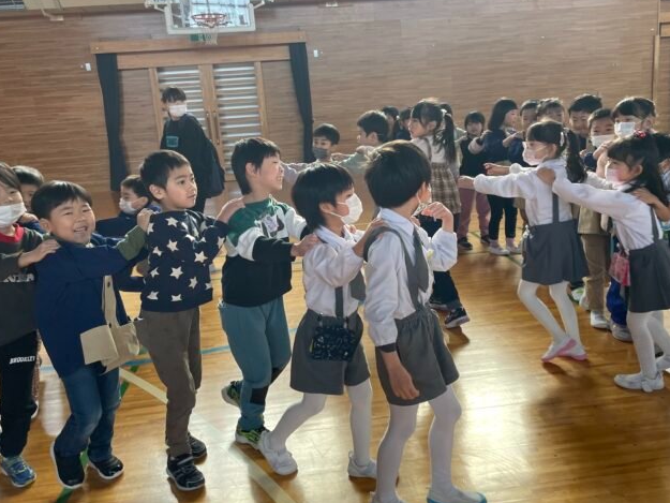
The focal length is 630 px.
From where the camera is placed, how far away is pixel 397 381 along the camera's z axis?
1.96 metres

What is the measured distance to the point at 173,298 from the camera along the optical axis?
2325 millimetres

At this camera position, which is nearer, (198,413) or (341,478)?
(341,478)

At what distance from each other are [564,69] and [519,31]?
112 centimetres

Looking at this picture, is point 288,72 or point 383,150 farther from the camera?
point 288,72

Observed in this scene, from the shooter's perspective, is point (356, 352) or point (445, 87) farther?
point (445, 87)

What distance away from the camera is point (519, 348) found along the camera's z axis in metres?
3.67

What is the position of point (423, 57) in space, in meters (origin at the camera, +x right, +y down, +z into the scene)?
(1.61, -3.51, 11.28)

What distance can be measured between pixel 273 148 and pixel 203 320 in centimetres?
232

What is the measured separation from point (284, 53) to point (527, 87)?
452cm

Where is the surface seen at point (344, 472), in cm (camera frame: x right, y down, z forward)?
(4, 90, 257)

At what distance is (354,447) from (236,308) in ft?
2.40

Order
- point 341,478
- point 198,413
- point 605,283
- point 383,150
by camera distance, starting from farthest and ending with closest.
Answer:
point 605,283 → point 198,413 → point 341,478 → point 383,150

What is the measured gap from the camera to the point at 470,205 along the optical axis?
5855mm

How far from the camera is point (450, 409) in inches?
84.2

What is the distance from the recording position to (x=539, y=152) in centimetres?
314

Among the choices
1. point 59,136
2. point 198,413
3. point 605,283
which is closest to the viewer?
point 198,413

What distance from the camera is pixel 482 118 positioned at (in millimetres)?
6003

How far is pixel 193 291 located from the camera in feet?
7.71

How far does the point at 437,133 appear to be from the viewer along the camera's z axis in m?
4.22

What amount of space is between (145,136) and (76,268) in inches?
376

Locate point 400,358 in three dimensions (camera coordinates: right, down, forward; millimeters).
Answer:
(213, 348, 2040)

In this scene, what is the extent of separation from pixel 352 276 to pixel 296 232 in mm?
580
